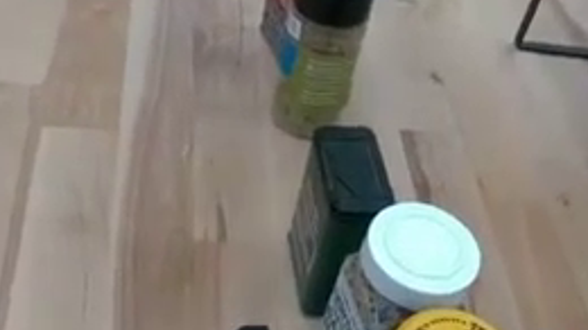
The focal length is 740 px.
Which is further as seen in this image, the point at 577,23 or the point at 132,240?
the point at 577,23

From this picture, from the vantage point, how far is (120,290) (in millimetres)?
370

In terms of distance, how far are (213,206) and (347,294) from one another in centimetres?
13.9

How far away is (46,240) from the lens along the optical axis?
38.4 centimetres

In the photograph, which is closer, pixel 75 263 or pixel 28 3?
pixel 75 263

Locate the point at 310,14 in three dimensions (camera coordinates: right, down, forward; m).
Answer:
(0.010, -0.081, 0.411)

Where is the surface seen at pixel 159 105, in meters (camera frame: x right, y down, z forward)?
(-0.084, -0.037, 0.471)

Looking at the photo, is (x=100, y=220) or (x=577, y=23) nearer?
(x=100, y=220)

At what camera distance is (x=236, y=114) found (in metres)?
0.48

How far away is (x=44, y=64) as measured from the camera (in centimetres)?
48.0

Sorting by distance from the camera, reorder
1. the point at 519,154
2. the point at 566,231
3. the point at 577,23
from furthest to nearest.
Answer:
the point at 577,23 → the point at 519,154 → the point at 566,231

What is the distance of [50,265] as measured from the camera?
1.225 ft

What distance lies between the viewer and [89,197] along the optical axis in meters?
0.41

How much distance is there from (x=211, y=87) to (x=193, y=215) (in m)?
0.11

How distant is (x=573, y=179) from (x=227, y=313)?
259 millimetres

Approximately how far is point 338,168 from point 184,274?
10.6 centimetres

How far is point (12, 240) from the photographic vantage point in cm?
38.1

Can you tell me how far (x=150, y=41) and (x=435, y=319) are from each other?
32.9 centimetres

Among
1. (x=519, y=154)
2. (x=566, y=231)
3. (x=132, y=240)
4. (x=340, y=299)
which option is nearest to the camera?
(x=340, y=299)

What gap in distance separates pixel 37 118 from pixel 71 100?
2.5cm

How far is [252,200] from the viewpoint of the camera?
0.43m

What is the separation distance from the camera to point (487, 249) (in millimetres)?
428

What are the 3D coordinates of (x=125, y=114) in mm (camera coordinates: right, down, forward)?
(-103, -30, 459)
